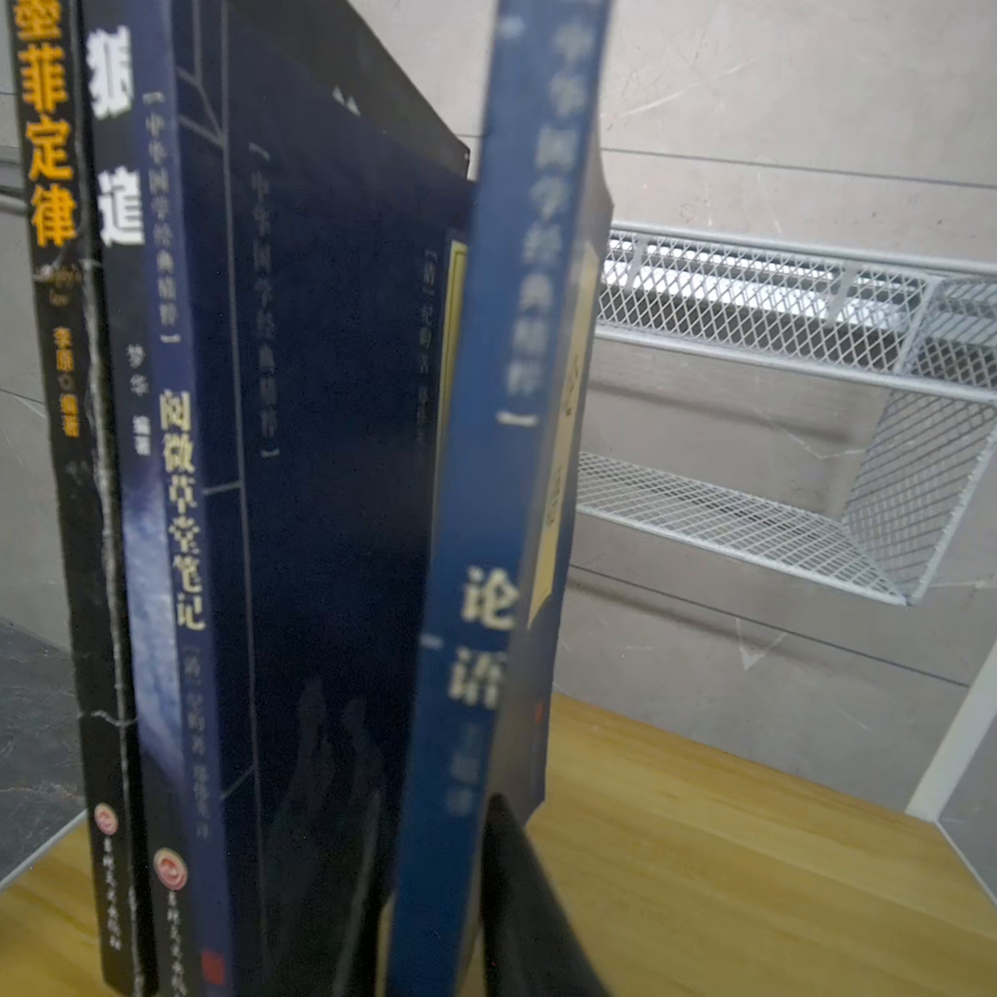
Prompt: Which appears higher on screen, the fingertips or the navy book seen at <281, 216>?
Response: The navy book seen at <281, 216>

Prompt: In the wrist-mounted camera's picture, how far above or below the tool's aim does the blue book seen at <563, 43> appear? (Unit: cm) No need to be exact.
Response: Up: 10 centimeters

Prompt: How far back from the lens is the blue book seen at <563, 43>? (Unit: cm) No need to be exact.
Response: About 4 centimeters

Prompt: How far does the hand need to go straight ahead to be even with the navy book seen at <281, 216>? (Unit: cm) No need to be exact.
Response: About 5 centimeters

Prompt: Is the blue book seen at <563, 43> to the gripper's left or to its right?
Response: Right

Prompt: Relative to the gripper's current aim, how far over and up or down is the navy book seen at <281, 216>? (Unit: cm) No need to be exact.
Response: Left: 2 centimeters, up: 8 centimeters

